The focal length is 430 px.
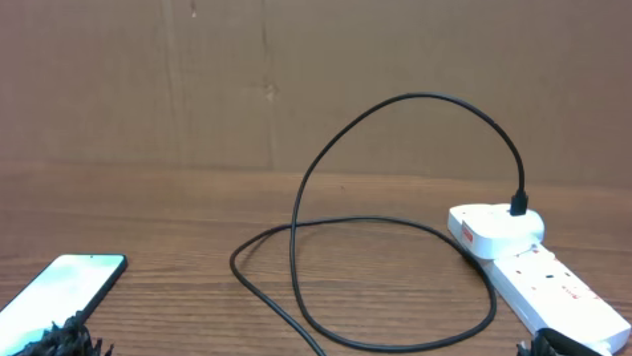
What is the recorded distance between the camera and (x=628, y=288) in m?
0.380

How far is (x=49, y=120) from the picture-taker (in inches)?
27.01

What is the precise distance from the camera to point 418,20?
1.789 ft

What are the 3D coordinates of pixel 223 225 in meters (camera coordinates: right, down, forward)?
(-0.108, 0.056, 0.506)

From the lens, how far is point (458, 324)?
1.136ft

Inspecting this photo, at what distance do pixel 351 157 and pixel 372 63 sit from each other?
13.5cm

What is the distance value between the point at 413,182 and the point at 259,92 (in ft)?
0.823

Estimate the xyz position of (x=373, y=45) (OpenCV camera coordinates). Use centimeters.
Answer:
(7.5, -17.2, 56.6)

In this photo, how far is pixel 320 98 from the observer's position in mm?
603

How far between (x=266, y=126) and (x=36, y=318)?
0.372 meters

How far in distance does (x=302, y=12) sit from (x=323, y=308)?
38.2cm

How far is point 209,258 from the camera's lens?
446mm

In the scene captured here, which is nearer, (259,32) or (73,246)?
(73,246)

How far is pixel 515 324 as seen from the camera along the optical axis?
344 millimetres

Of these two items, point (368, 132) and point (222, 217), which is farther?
point (368, 132)

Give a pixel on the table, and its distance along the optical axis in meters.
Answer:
(393, 235), 0.473 meters

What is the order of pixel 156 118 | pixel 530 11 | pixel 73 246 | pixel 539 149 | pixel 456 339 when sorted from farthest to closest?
pixel 156 118 > pixel 539 149 > pixel 530 11 > pixel 73 246 > pixel 456 339

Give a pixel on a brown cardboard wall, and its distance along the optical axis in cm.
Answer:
(324,47), 57.6 cm

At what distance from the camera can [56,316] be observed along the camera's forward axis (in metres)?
0.357
